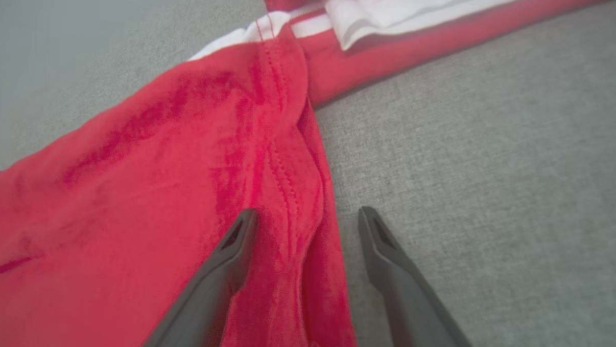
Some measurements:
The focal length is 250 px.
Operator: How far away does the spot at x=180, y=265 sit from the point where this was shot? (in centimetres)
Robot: 10.7
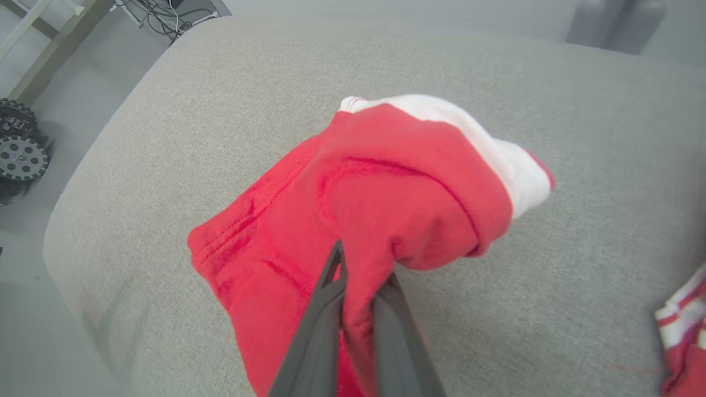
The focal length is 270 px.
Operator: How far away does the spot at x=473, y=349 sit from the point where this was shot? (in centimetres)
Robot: 16.3
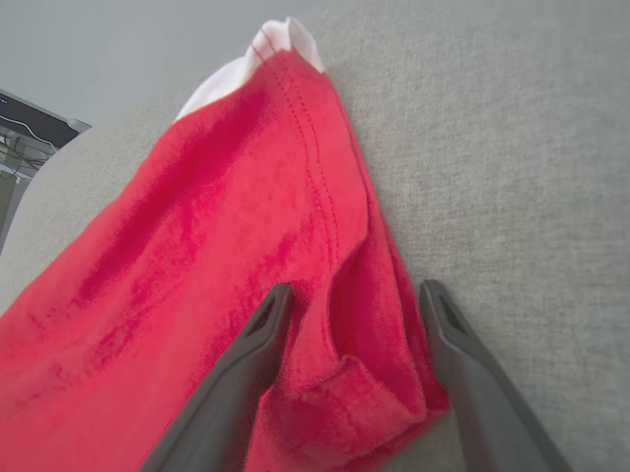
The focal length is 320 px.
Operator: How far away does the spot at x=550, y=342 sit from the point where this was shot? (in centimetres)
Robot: 8.2
